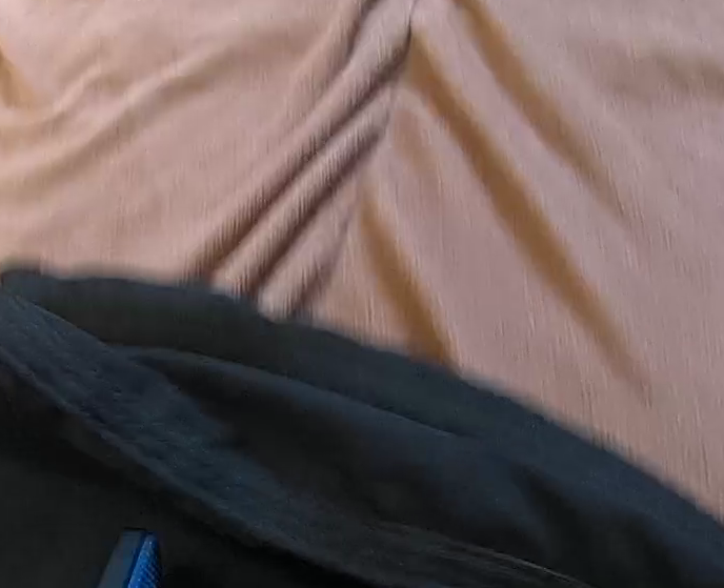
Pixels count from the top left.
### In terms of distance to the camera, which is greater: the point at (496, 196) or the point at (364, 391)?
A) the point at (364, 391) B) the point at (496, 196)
B) the point at (496, 196)

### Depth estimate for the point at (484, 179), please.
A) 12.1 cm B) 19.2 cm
B) 19.2 cm

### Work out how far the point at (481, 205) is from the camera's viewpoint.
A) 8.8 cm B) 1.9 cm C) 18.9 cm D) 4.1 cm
C) 18.9 cm

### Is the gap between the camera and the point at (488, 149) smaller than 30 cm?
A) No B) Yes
B) Yes

